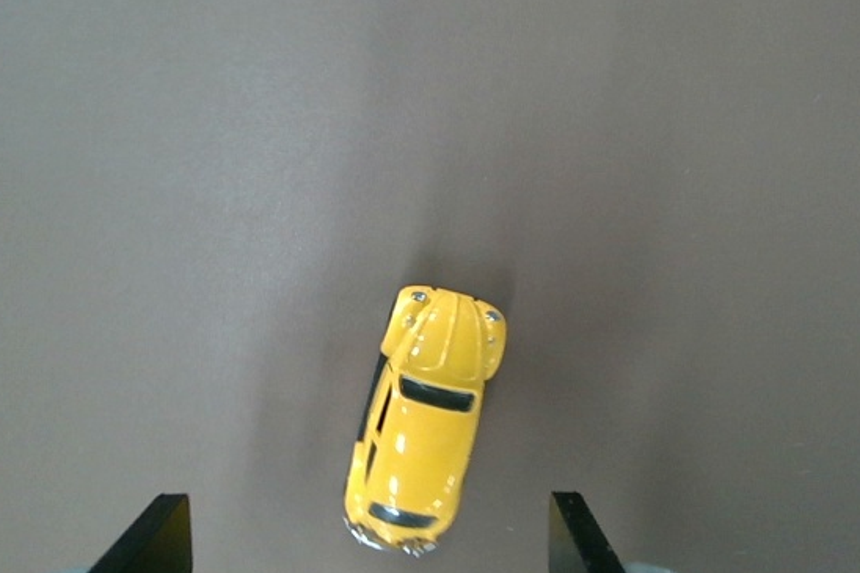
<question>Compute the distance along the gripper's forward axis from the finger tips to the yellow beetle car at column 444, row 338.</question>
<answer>0.066 metres forward.</answer>
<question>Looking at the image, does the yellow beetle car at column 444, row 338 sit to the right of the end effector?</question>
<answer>yes</answer>
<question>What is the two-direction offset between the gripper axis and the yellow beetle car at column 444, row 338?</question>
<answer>0.023 metres right / 0.033 metres up.</answer>
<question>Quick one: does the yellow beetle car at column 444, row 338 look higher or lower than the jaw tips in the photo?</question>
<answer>Higher.</answer>
